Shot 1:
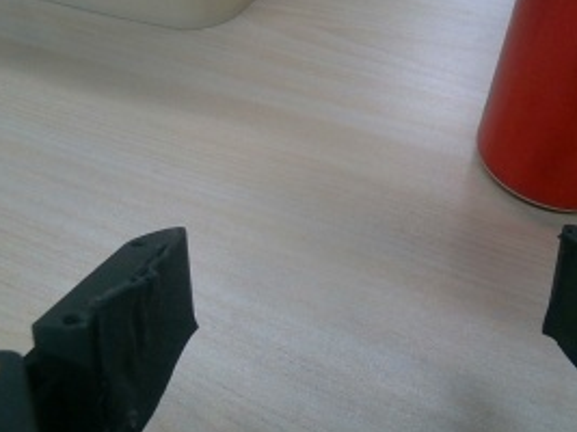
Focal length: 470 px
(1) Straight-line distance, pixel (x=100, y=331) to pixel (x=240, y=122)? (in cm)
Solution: around 13.7cm
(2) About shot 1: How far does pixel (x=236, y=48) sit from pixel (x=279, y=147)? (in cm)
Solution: around 7.0cm
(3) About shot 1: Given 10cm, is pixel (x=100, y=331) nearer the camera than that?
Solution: yes
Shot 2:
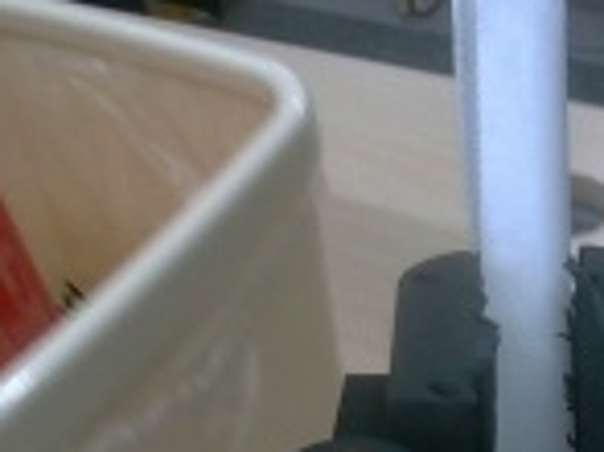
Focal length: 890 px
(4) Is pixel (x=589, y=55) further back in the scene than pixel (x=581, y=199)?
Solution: yes
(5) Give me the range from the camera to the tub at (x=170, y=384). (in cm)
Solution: around 21.3cm
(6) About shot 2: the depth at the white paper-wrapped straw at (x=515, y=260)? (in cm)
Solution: around 9.5cm
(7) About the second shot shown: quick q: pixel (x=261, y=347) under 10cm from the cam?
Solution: no
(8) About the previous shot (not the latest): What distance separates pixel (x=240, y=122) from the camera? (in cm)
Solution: around 19.2cm
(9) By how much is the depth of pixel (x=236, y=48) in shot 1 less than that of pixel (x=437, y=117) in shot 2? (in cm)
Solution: 26.9cm
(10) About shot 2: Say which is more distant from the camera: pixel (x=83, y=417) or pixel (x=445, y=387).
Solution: pixel (x=83, y=417)
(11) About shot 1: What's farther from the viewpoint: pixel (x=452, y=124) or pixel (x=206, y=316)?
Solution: pixel (x=452, y=124)
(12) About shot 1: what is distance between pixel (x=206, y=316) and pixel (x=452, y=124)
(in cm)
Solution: around 11.8cm
